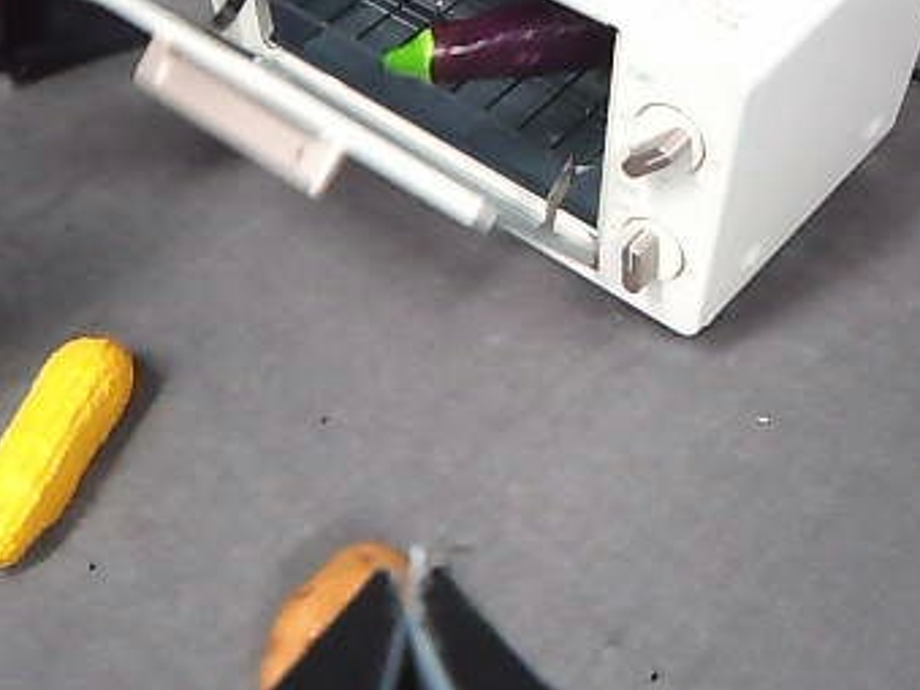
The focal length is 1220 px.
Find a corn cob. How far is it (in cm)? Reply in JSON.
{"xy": [50, 449], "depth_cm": 60.7}
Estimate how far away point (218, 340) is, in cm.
68.6
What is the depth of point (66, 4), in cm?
68.1
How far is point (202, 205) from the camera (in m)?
0.746
